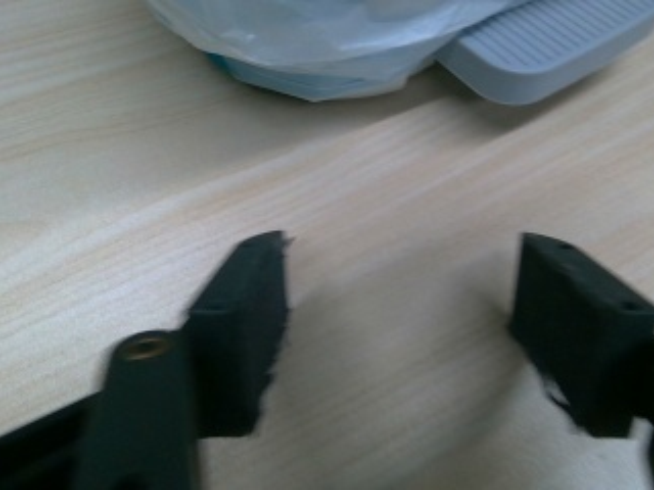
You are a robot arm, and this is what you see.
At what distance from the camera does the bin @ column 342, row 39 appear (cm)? approx. 10.1 cm
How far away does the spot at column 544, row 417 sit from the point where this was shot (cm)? approx. 9.4 cm
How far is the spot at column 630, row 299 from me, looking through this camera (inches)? approx. 2.5 in
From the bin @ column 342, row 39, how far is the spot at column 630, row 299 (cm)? approx. 7.9 cm
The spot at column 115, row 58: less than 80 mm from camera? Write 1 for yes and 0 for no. 0
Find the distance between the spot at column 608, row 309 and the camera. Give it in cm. approx. 6.1 cm
